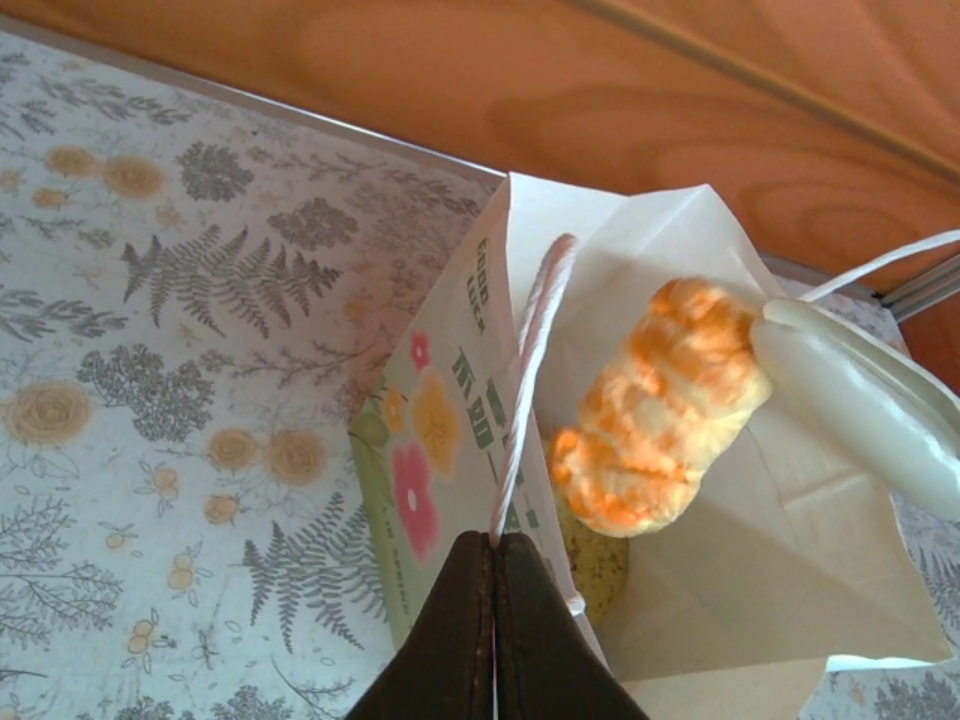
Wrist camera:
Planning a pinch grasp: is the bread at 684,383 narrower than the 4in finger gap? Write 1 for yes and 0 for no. 1
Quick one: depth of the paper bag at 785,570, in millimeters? 246mm
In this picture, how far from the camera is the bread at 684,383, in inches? 8.7in
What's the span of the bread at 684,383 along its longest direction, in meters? 0.107m
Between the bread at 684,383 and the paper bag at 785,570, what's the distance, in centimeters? 9.9cm
